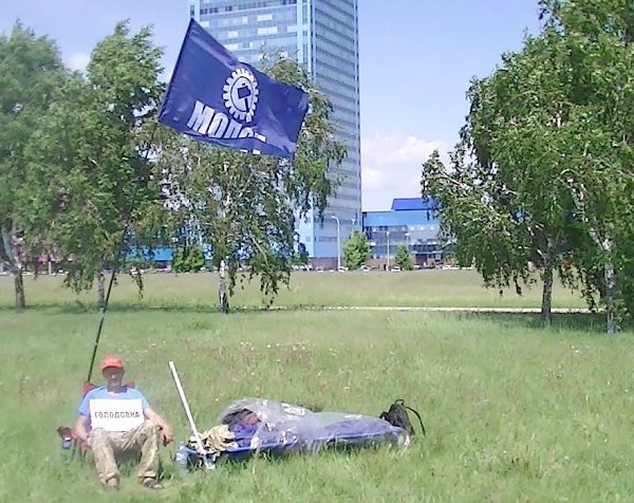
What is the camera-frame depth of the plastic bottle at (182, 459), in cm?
857.0
